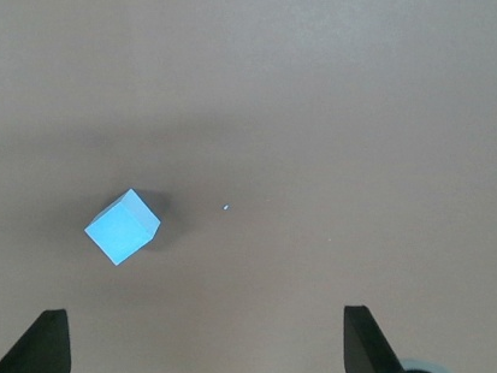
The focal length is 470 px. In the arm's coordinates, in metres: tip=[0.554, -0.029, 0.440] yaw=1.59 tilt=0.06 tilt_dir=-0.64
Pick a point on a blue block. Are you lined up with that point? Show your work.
Blue block: at (123, 228)
Going straight down, the gripper lands at: (237, 137)
Gap right in the image ≈ -0.139 m
Gap up in the image ≈ -0.101 m
Image right, in the arm's axes = (cos(yaw), sin(yaw)) = (cos(1.59), sin(1.59)) = (-0.019, 1.000)
Image up, in the arm's axes = (-sin(yaw), cos(yaw)) = (-1.000, -0.019)
Move = gap right × image right + gap up × image up = -0.139 × (-0.019, 1.000) + (-0.101) × (-1.000, -0.019) = (0.104, -0.137) m
Goal = tip + move = (0.554, -0.029) + (0.104, -0.137) = (0.658, -0.166) m
Distance to move = √(0.104² + (-0.137)²) = 0.172 m
Lined up (within 0.02 m)? 0.172 ≥ 0.02, so no
